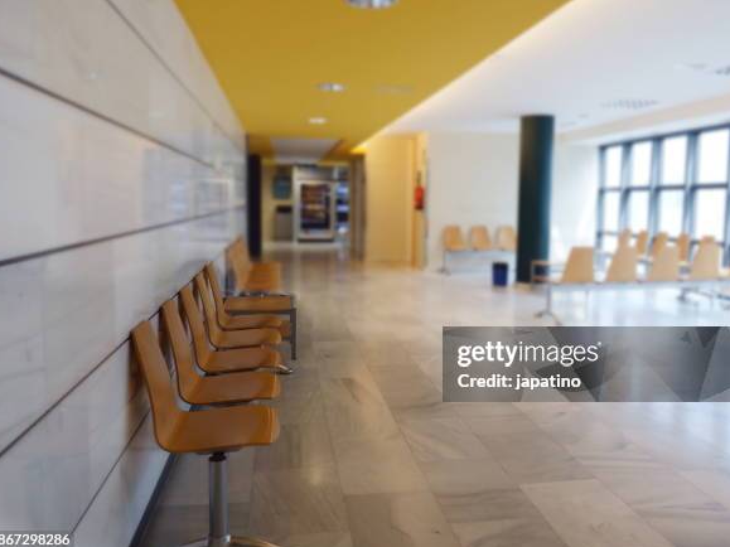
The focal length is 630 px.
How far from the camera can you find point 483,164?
1263 centimetres

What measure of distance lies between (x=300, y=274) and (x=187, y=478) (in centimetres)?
853

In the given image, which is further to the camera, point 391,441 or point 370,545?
point 391,441

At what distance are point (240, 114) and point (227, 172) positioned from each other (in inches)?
72.6

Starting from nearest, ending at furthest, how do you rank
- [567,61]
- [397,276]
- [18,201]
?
[18,201]
[567,61]
[397,276]

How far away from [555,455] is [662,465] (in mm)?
554

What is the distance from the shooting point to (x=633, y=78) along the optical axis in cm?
715

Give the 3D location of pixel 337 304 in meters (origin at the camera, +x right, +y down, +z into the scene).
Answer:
(-0.37, 0.41, 8.33)

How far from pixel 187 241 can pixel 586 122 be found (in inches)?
361

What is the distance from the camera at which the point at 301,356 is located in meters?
5.62

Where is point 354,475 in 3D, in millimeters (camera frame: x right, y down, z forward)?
(-51, 1038, 3218)

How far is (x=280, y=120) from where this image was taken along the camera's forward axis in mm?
9591

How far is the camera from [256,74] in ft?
20.0

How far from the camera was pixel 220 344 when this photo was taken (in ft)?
13.3

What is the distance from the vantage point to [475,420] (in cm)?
405

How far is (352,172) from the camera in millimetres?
18105

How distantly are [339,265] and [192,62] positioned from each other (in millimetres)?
9064

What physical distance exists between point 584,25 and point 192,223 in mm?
3565

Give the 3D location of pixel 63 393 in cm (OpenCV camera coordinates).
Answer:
(-84, 34, 176)

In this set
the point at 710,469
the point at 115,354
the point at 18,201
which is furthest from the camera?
the point at 710,469

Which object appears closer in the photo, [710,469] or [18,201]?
[18,201]

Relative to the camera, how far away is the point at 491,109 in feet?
31.1

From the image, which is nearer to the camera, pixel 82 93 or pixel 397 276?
pixel 82 93
